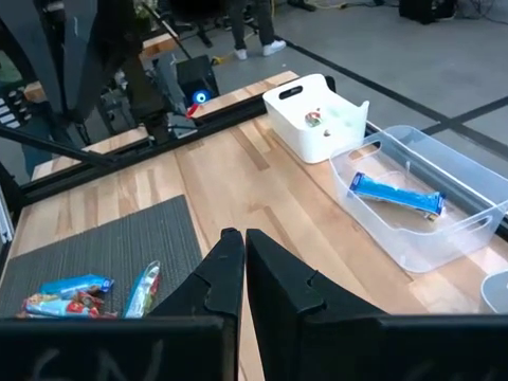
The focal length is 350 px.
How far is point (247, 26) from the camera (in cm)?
397.8
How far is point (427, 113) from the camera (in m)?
2.053
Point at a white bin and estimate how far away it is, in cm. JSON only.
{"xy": [305, 95], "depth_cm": 74.3}
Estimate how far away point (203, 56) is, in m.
2.358
